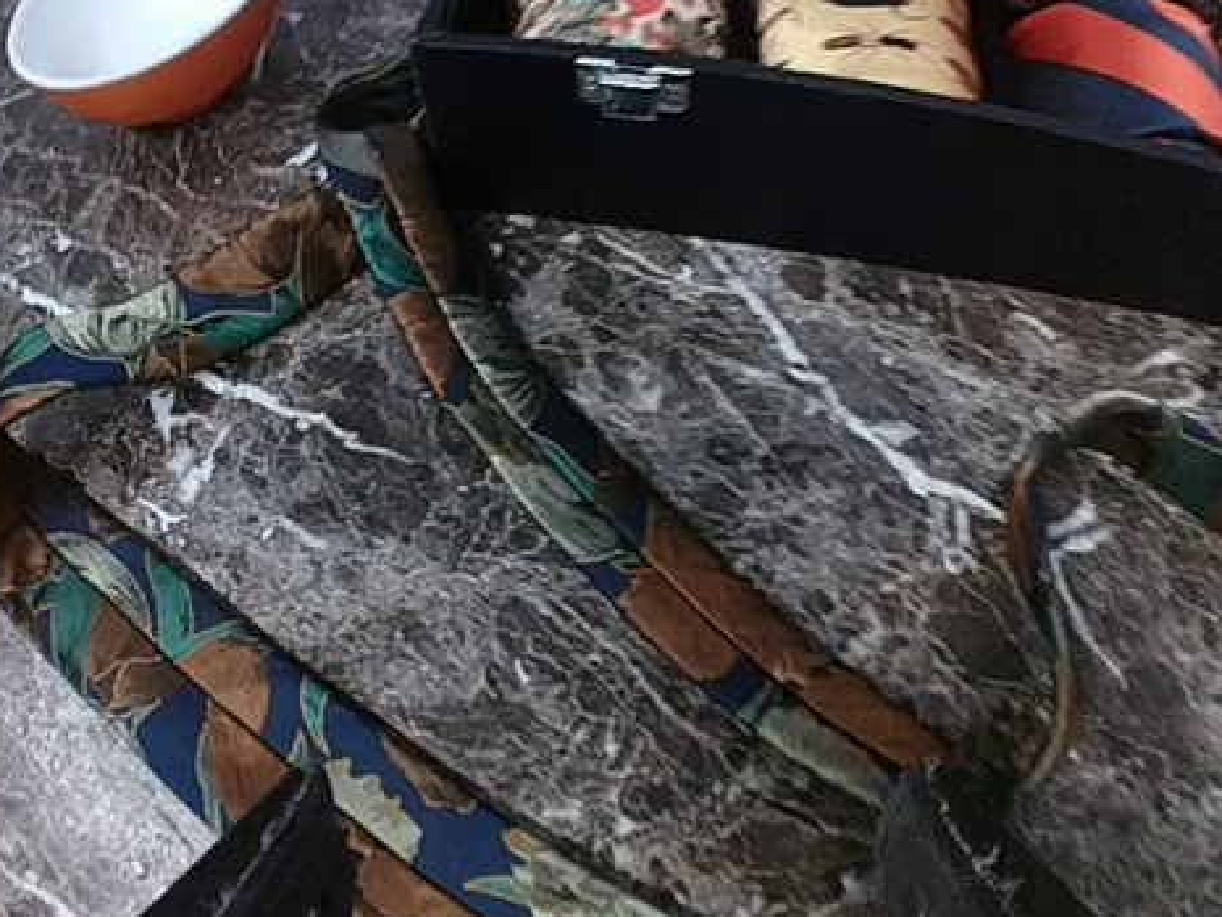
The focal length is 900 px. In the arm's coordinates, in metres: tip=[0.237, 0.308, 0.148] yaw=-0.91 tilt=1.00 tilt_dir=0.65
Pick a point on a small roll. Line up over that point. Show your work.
Small roll: at (855, 3)
Where the gripper would land: (612, 837)
Error right in the image ≈ 0.073 m
Error up in the image ≈ 0.213 m
Image right, in the arm's axes = (cos(yaw), sin(yaw)) = (cos(-0.91), sin(-0.91)) = (0.614, -0.790)
Image up, in the arm's axes = (-sin(yaw), cos(yaw)) = (0.790, 0.614)
Move = error right * image right + error up * image up = 0.073 * (0.614, -0.790) + 0.213 * (0.790, 0.614) = (0.213, 0.073) m
Target = tip + move = (0.237, 0.308) + (0.213, 0.073) = (0.450, 0.381) m
Distance to move = sqrt(0.213^2 + 0.073^2) = 0.225 m
Lined up to begin with (within 0.02 m)? 0.225 >= 0.02, so no
